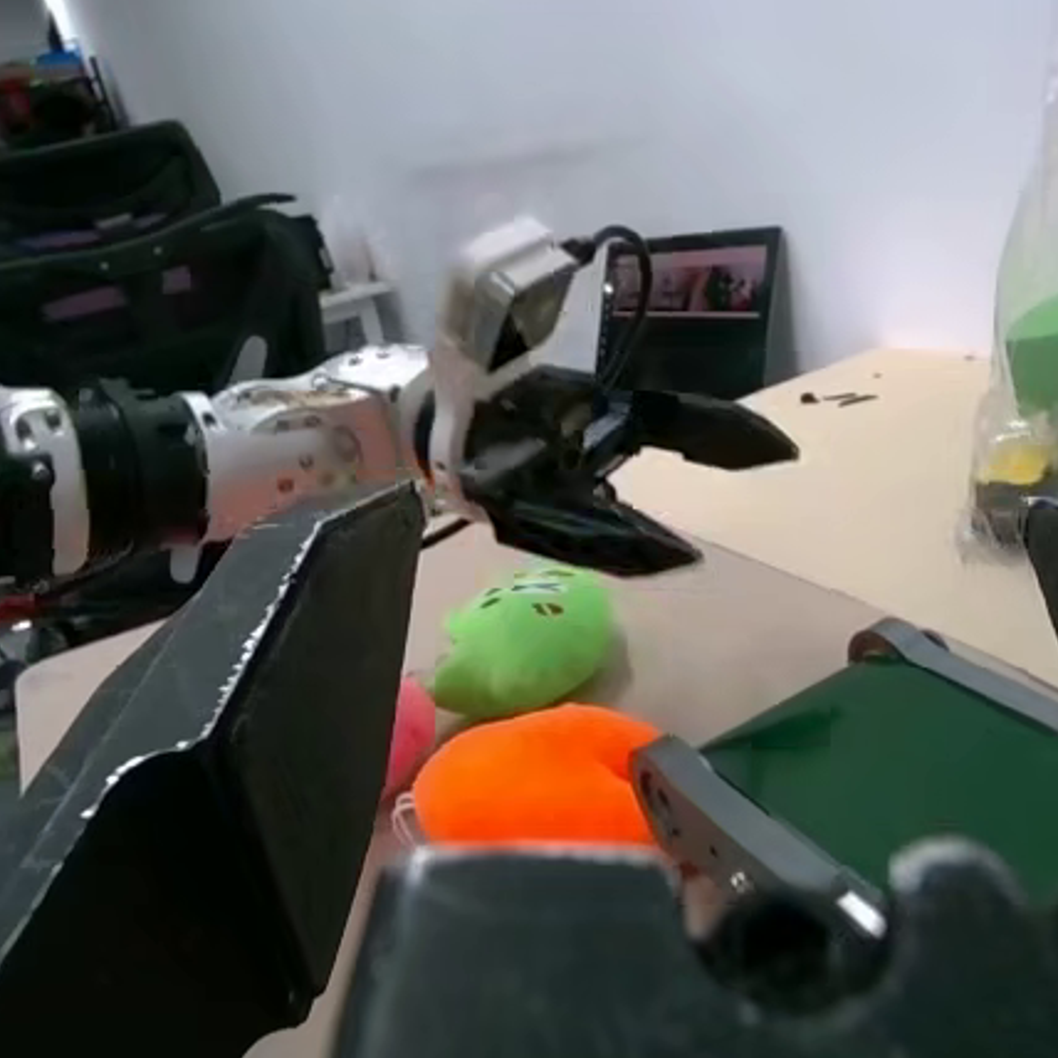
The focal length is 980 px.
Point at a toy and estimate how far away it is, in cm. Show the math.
Location: (532, 641)
Endpoints: (431, 695), (609, 599)
Size in pixels = √((609 − 431)² + (695 − 599)²) = 202 px
Real size ≈ 10.0 cm
Depth = focal length × real size ÷ size in pixels = 980 × 10.0 ÷ 202 = 48.5 cm
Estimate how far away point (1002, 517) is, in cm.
52.9
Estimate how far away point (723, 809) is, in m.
0.300
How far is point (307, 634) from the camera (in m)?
0.069
